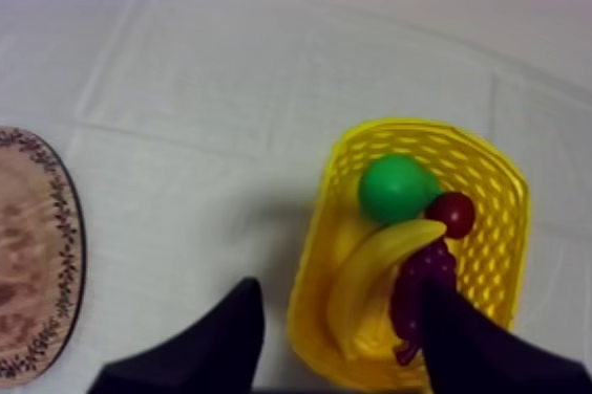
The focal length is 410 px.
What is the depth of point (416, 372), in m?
0.347
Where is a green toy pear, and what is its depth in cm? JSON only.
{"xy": [396, 189], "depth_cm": 34.8}
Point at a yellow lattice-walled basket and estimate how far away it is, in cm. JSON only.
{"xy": [506, 199], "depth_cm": 34.5}
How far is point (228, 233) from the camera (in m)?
0.374
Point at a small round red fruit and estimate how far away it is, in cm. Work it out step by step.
Pixel: (452, 213)
Opposite edges: (436, 198), (471, 229)
Apparent size = √((471 − 436)² + (229 − 198)²) = 47 px
True size ≈ 4.4 cm
Depth = focal length × true size / apparent size = 410 × 4.4 / 47 = 38.4 cm
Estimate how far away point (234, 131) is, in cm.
39.3
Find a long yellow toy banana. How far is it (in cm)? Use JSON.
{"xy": [374, 267], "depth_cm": 34.4}
